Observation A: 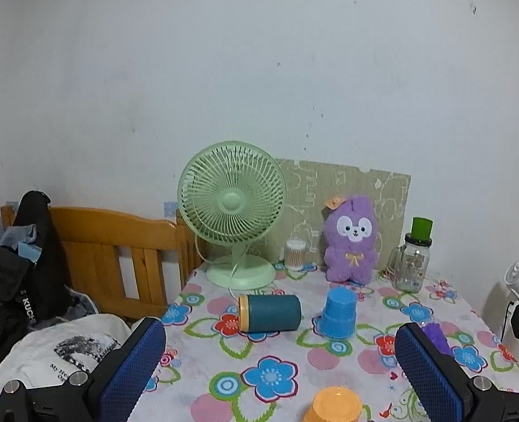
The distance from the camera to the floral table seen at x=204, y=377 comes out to 350 millimetres.
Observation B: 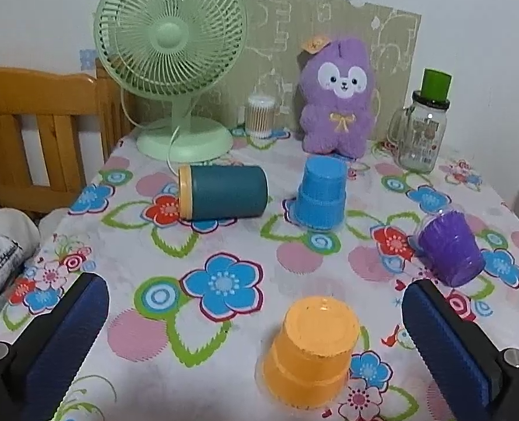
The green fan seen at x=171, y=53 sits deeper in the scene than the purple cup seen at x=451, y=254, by 73 millimetres.
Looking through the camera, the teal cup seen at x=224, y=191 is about 436 millimetres away.
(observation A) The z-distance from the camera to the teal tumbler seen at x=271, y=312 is 456 millimetres.
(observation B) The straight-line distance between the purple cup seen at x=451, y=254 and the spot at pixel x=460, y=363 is 337 millimetres.
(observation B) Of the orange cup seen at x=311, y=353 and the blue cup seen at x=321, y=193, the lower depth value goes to the orange cup.
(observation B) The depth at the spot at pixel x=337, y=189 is 427 millimetres.
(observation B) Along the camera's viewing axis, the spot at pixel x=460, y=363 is 75 millimetres out.
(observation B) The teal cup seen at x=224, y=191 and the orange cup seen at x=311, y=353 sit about 258 millimetres from each other.
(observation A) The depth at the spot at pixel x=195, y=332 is 454 millimetres.
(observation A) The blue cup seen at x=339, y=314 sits 432 millimetres from the camera.
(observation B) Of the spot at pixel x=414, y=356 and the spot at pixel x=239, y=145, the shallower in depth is the spot at pixel x=414, y=356.
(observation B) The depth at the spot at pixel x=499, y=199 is 568 millimetres.
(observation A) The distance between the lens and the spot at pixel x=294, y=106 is 684 millimetres.
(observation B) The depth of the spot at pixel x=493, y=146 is 758 millimetres.
